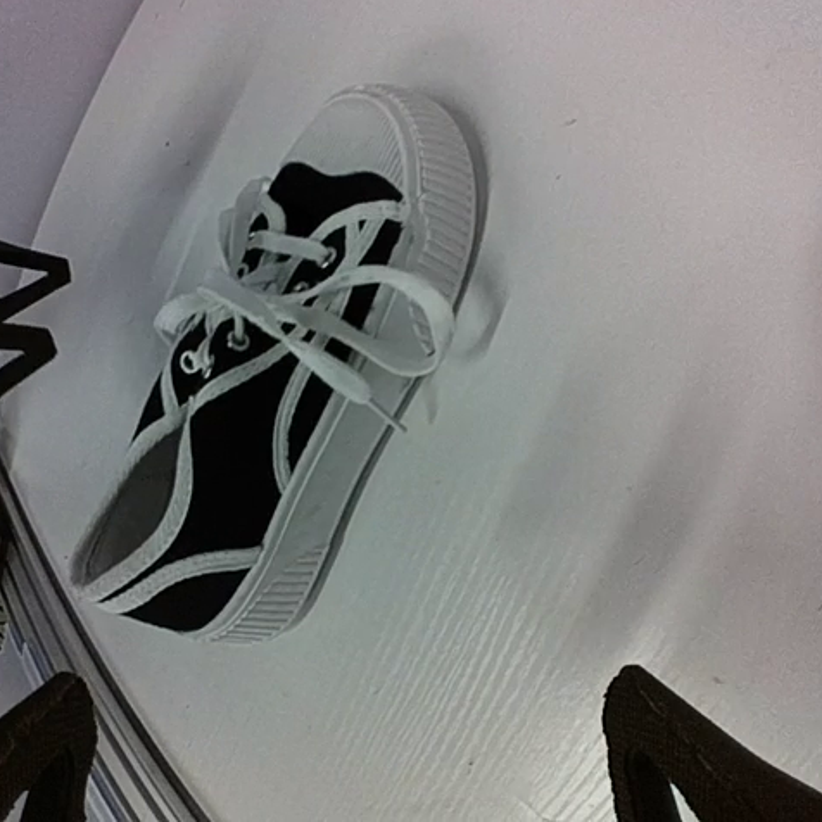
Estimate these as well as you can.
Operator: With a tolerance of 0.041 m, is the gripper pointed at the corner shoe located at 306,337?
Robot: yes
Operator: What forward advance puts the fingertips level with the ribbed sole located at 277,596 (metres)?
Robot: around 0.105 m
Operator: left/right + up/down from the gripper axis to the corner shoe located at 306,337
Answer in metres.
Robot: 0.016 m to the left, 0.022 m up
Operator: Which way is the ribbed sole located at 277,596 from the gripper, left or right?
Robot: left
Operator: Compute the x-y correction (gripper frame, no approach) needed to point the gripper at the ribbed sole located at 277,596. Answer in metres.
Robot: 0.030 m to the left, 0.076 m down
